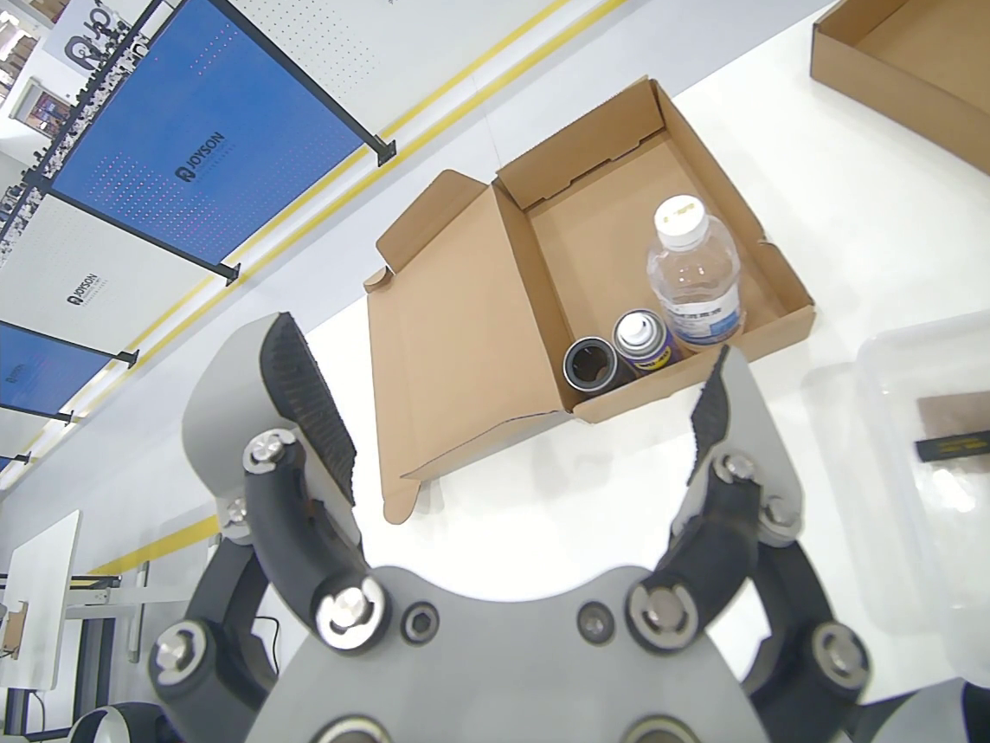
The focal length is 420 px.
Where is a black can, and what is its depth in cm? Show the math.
Position in the image: (588, 367)
Opposite edges: (581, 339), (608, 391)
Size in the image = sqrt((608 - 581)**2 + (391 - 339)**2) = 59 px
True size ~ 5.2 cm
Depth = focal length * true size / size in the image = 420 * 5.2 / 59 = 37.0 cm
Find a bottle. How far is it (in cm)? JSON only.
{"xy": [695, 276], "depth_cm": 27.6}
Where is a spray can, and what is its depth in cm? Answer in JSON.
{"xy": [643, 339], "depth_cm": 32.2}
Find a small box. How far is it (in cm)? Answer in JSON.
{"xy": [605, 217], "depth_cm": 49.7}
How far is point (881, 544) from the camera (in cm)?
29.0
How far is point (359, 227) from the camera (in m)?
2.269
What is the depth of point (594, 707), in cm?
5.1
